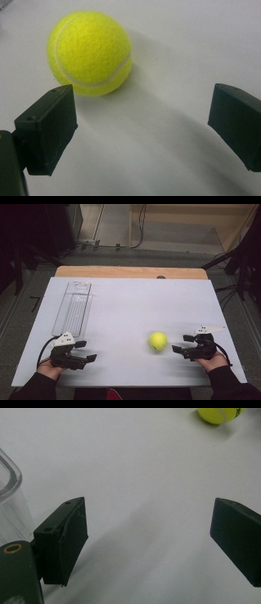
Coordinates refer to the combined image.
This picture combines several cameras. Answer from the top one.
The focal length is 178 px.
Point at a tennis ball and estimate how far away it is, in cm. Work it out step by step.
Position in the image: (90, 52)
Edges: (89, 10), (89, 95)
Size in pixels = 95 - 10 = 85 px
Actual size ≈ 5.8 cm
Depth = focal length * actual size / size in pixels = 178 * 5.8 / 85 = 12.1 cm
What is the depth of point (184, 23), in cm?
17.3
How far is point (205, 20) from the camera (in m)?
0.166
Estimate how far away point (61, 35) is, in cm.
11.5
